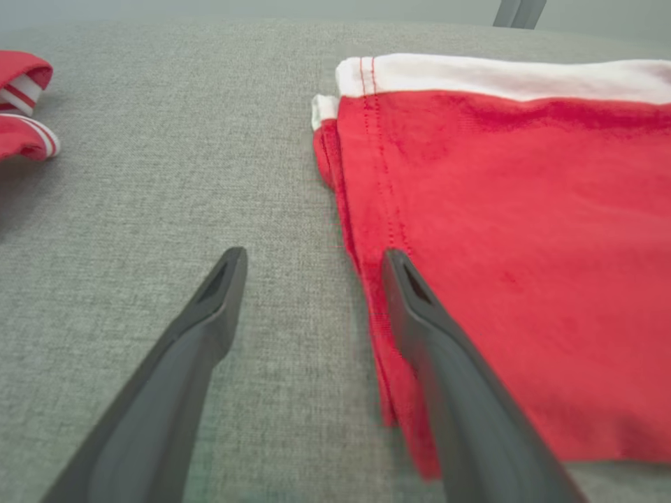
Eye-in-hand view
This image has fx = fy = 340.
Input: At what distance from the camera does point column 86, row 131 appear? (in inches) Leave out the unit.
Output: 6.0
Input: Roughly how far is point column 221, row 248 from the garment @ column 553, row 244 in the actual scene? (in inches) Leave out the unit.
Output: 4.6
Input: Find the distance between point column 577, row 367 and the camera. (in inches) Leave out the unit.
Output: 4.2
